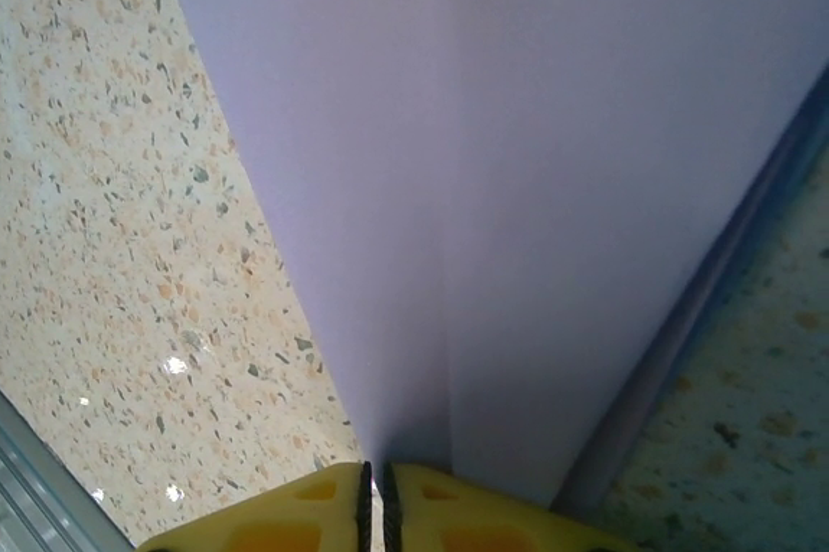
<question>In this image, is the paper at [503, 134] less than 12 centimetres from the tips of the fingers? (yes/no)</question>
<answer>Yes</answer>
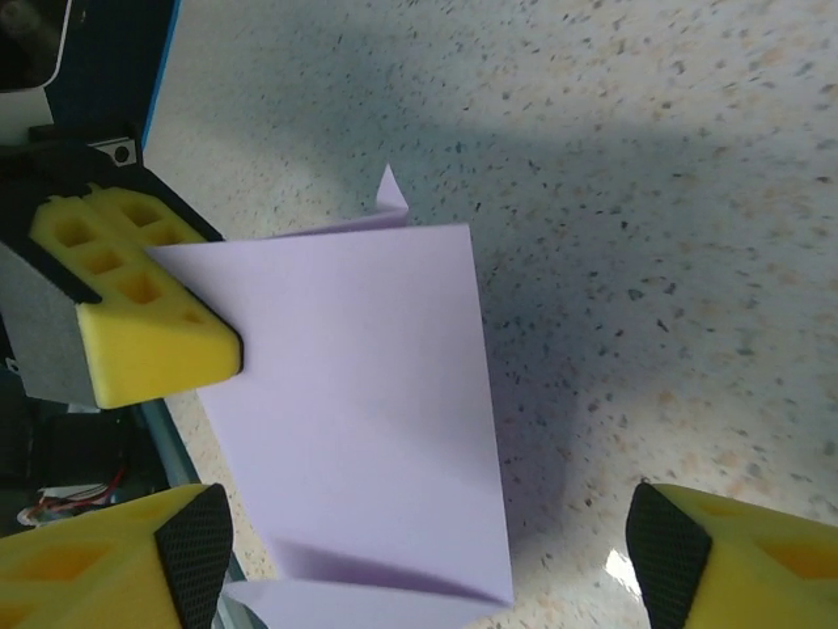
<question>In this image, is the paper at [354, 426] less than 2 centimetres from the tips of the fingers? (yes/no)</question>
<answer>No</answer>
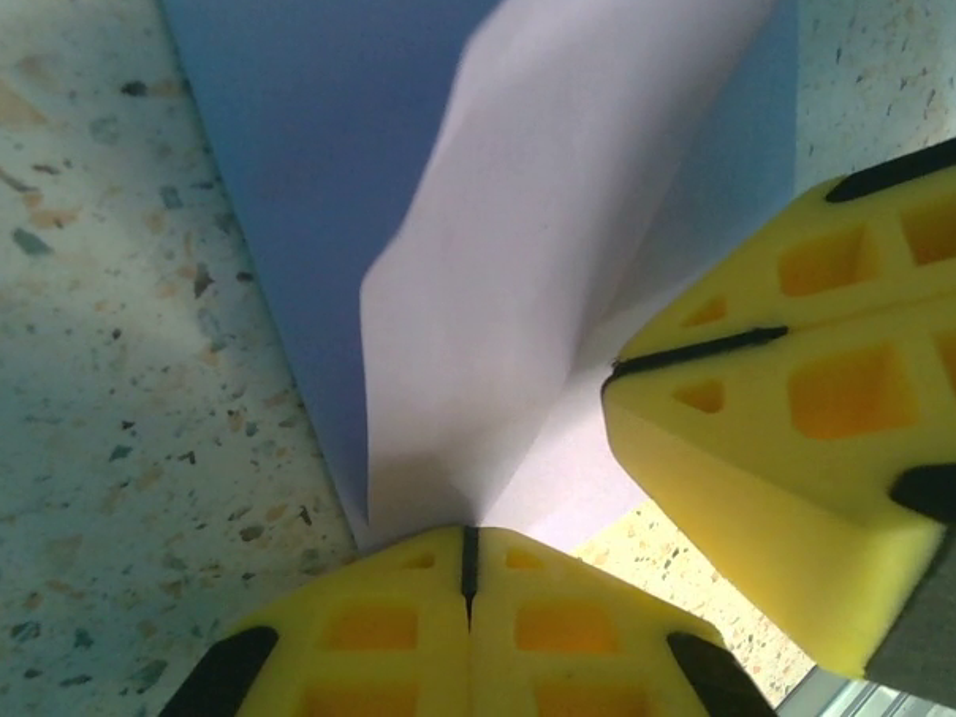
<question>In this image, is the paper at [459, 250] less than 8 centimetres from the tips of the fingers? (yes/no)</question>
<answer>Yes</answer>
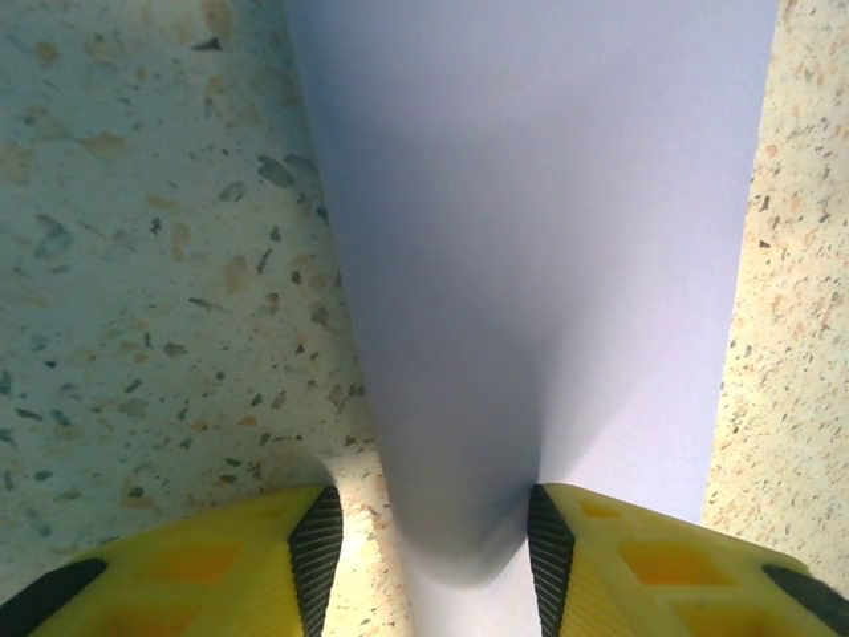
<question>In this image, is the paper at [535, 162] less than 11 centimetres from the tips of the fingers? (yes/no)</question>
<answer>Yes</answer>
